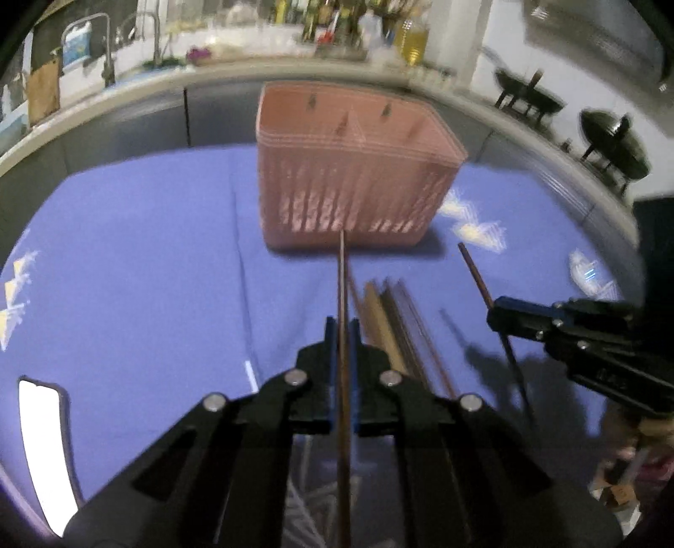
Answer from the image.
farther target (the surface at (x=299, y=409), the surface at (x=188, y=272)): The surface at (x=188, y=272)
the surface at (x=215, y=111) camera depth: 532 mm
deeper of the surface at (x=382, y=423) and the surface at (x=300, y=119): The surface at (x=300, y=119)
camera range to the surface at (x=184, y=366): 146 mm
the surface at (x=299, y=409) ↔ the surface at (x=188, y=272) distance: 174 mm
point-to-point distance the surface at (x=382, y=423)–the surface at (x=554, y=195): 736 mm
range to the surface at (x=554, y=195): 494 mm
